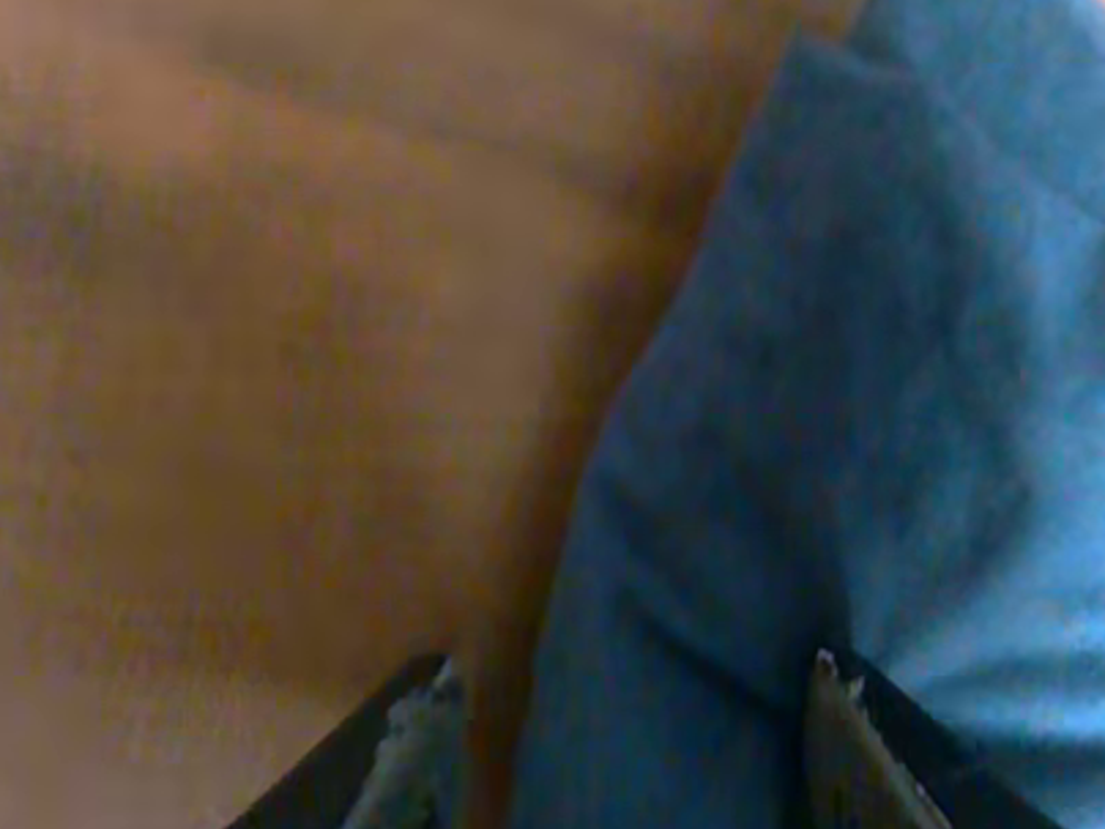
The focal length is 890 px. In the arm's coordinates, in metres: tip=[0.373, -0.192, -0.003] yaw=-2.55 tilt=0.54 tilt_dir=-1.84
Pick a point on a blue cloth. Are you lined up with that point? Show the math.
Blue cloth: at (1054, 433)
Where the gripper would land: (604, 677)
Offset right in the image ≈ 0.068 m
Offset up in the image ≈ 0.023 m
Image right, in the arm's axes = (cos(yaw), sin(yaw)) = (cos(-2.55), sin(-2.55)) = (-0.830, -0.558)
Image up, in the arm's axes = (-sin(yaw), cos(yaw)) = (0.558, -0.830)
Move = offset right * image right + offset up * image up = 0.068 * (-0.830, -0.558) + 0.023 * (0.558, -0.830) = (-0.044, -0.057) m
Target = tip + move = (0.373, -0.192) + (-0.044, -0.057) = (0.329, -0.249) m
Distance to move = sqrt((-0.044)^2 + (-0.057)^2) = 0.072 m
Lined up (within 0.02 m)? 0.072 >= 0.02, so no
